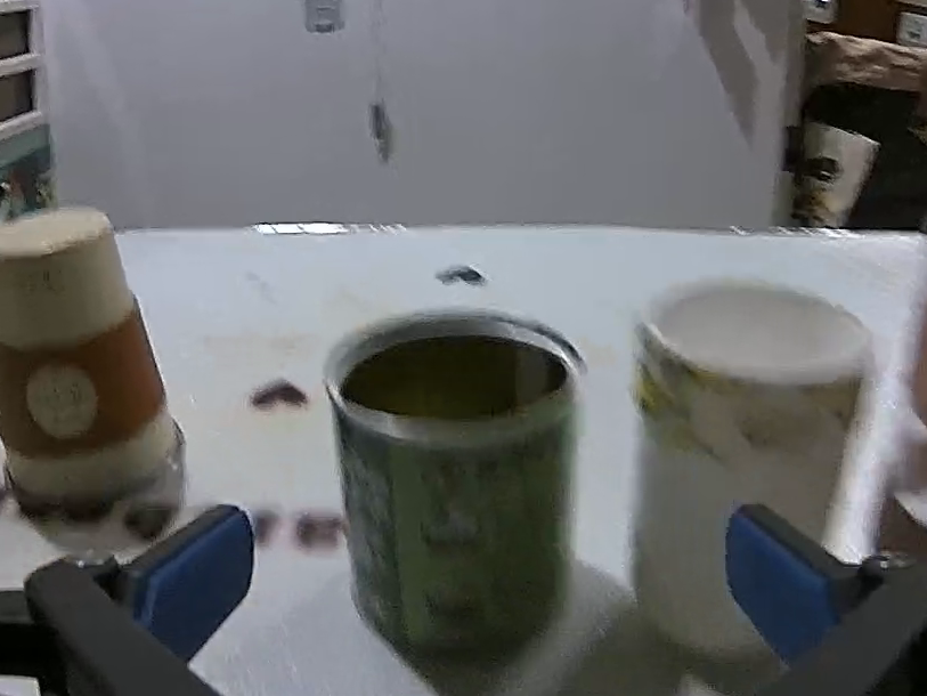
Along its longest axis, the metal cup at [481, 438] measures 10.3 cm.
In this image, the depth of the metal cup at [481, 438] is roughly 20.9 cm.
Measured from the camera, the white cup at [748, 371] is 19.0 cm away.
The width across the metal cup at [481, 438] works out to 6.2 cm.
